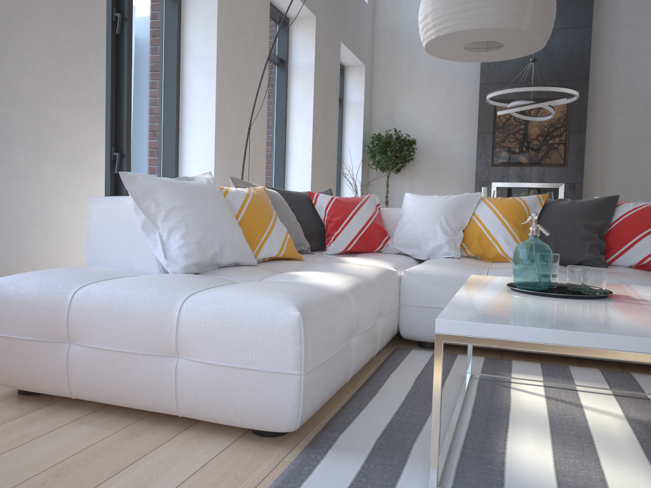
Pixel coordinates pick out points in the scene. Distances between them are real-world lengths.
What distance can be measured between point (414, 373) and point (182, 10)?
3721 mm

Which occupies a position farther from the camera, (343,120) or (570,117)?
(343,120)

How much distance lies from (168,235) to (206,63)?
110 inches

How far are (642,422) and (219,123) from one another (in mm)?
3759

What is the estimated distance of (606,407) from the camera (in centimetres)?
204

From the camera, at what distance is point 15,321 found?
1.89 m

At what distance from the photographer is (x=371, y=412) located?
1924 mm

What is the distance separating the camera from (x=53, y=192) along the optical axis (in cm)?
305

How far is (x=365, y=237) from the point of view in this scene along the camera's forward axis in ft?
11.6

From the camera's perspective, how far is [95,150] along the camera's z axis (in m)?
3.34

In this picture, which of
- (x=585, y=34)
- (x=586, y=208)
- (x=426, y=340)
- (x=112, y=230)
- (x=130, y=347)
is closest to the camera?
(x=130, y=347)

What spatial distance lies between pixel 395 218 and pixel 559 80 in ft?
18.6

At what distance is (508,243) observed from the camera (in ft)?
10.5

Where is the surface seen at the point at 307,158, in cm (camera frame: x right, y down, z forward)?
(-22, -103, 682)

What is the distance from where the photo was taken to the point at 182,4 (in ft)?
15.3

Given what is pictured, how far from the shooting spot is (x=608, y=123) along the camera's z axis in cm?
822

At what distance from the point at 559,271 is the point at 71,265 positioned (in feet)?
8.65

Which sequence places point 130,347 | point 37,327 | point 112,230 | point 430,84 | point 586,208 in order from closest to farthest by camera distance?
1. point 130,347
2. point 37,327
3. point 112,230
4. point 586,208
5. point 430,84

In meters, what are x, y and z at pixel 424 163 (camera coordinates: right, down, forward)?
(1.60, -1.30, 9.10)

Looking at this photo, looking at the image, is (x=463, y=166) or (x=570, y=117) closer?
(x=570, y=117)

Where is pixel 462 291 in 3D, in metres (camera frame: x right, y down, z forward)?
(0.44, 0.15, 1.82)

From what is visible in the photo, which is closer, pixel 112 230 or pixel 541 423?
pixel 541 423

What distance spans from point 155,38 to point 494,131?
18.0 ft
